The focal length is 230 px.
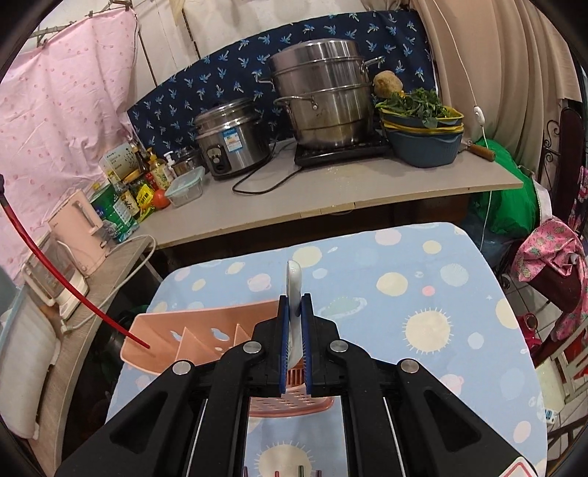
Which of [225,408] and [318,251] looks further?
[318,251]

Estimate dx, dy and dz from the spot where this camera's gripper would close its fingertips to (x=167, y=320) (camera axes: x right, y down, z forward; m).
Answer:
(-0.131, 0.039, 0.067)

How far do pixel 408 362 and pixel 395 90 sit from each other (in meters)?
0.77

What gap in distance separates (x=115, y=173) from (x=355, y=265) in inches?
42.78

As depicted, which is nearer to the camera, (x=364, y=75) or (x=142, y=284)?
(x=364, y=75)

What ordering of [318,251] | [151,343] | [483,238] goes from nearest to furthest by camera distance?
[151,343]
[318,251]
[483,238]

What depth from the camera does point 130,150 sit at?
87.9 cm

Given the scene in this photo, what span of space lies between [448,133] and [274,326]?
1.855ft

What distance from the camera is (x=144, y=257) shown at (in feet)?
1.82

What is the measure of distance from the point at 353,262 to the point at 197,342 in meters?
0.27

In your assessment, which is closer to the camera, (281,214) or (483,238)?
(281,214)

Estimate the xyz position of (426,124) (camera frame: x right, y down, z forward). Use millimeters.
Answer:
(281, -262, 379)

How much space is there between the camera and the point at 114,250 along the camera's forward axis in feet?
1.85

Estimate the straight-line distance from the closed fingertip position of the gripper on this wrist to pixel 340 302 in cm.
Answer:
20.4

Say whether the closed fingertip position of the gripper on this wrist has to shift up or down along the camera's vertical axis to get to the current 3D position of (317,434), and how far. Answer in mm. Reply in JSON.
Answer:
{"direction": "down", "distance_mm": 169}

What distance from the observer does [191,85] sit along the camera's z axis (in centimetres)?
74.6

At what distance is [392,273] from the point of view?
329 millimetres

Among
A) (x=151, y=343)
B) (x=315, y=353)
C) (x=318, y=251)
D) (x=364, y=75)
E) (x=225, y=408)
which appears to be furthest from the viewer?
(x=364, y=75)

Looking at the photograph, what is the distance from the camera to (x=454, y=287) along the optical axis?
0.890ft

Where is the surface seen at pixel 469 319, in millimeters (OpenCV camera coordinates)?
(230, 97, 226)

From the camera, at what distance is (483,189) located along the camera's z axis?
0.39m

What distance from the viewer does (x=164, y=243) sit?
556 millimetres

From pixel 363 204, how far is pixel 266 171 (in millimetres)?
389

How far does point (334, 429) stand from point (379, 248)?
0.29 m

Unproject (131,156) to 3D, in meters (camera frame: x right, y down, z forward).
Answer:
(-0.843, -0.466, 0.879)

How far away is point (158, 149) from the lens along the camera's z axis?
0.96m

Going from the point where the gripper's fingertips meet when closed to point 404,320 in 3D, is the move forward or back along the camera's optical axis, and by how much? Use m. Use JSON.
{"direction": "forward", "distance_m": 0.133}
